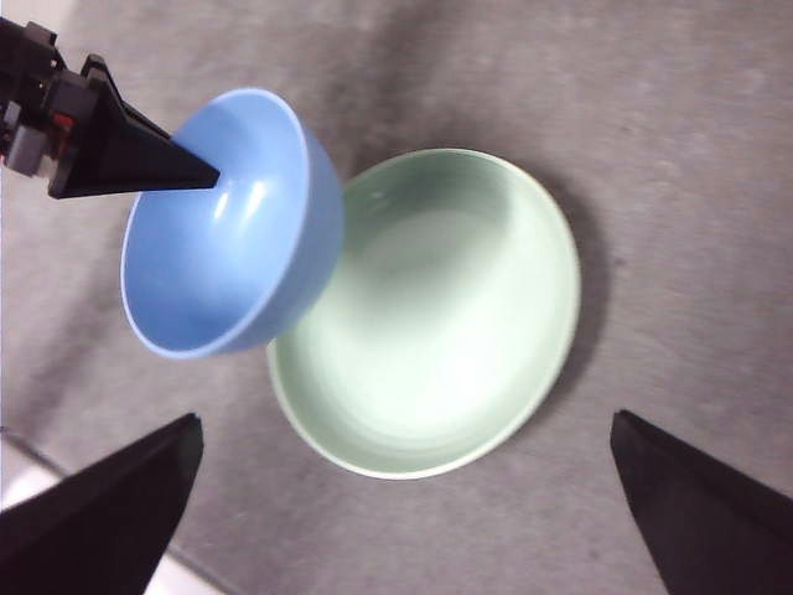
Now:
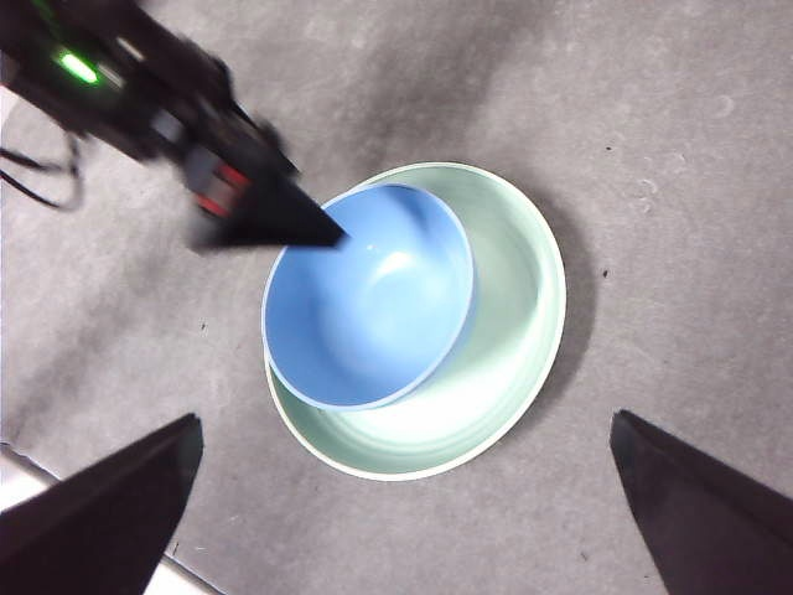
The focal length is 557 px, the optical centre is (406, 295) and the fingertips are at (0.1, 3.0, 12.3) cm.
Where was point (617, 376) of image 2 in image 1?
[632, 370]
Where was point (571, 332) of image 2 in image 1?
[582, 324]
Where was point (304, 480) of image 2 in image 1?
[310, 477]
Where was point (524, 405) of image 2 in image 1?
[534, 402]
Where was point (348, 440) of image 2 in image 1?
[354, 436]
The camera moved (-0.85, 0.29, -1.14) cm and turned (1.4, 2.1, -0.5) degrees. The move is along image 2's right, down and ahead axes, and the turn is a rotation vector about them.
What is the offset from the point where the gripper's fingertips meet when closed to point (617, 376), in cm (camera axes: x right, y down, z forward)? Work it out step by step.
In image 1: (632, 370)
Lens distortion: small
Corrected for the turn = (632, 370) rotated by (-1.4, -2.1, 0.5) degrees = (609, 385)
Disparity in y = 385 − 376 = 9 px, too small to triangulate
Depth by eye ≈ 29.8 cm
Right of the camera = (x − centre x) × depth ÷ focal length = (617 − 406) × 29.8 ÷ 557 = 11.3 cm
Down from the camera = (y − centre y) × depth ÷ focal length = (376 − 295) × 29.8 ÷ 557 = 4.3 cm
From the fingertips = (right, down, depth) − fingertips = (11.3, 4.3, 29.8) − (0.1, 3.0, 12.3) = (11.2, 1.3, 17.5) cm
Would the fingertips close on that exact spot? no
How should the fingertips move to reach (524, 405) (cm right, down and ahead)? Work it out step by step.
In image 1: (534, 402)
Lens distortion: small
Corrected for the turn = (534, 402) rotated by (-1.4, -2.1, 0.5) degrees = (512, 416)
Disparity in x = 512 − 524 = -12 px
Pixels from centre = 512 − 406 = 106 px
Depth = (focal length × move right − pixels from centre × move ahead) ÷ disparity = (557 × (-0.85) − 106 × (-1.14)) ÷ (-12) = (-473.45 − (-120.84)) ÷ (-12) = -352.61 ÷ (-12) = 29.4 cm
Right of the camera = (x − centre x) × depth ÷ focal length = (524 − 406) × 29.4 ÷ 557 = 6.2 cm
Down from the camera = (y − centre y) × depth ÷ focal length = (405 − 295) × 29.4 ÷ 557 = 5.8 cm
From the fingertips = (right, down, depth) − fingertips = (6.2, 5.8, 29.4) − (0.1, 3.0, 12.3) = (6.1, 2.8, 17.1) cm
Would the fingertips close on that exact spot? no
